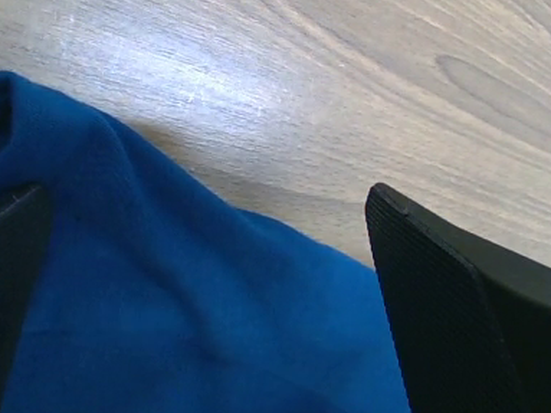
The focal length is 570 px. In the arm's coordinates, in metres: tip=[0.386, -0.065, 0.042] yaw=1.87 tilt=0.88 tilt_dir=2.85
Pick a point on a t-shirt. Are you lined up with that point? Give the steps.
T-shirt: at (196, 333)
Where the gripper would land if lowered vertically: (158, 174)
Offset right in the picture ≈ 0.016 m
Offset up in the picture ≈ -0.060 m
Picture right, in the arm's axes = (cos(yaw), sin(yaw)) = (cos(1.87), sin(1.87)) = (-0.295, 0.956)
Picture up, in the arm's axes = (-sin(yaw), cos(yaw)) = (-0.956, -0.295)
Move = offset right × picture right + offset up × picture up = 0.016 × (-0.295, 0.956) + (-0.060) × (-0.956, -0.295) = (0.053, 0.033) m
Target = tip + move = (0.386, -0.065) + (0.053, 0.033) = (0.439, -0.032) m
Length of the move = √(0.053² + 0.033²) = 0.062 m
Lined up (within 0.02 m)? 0.062 ≥ 0.02, so no
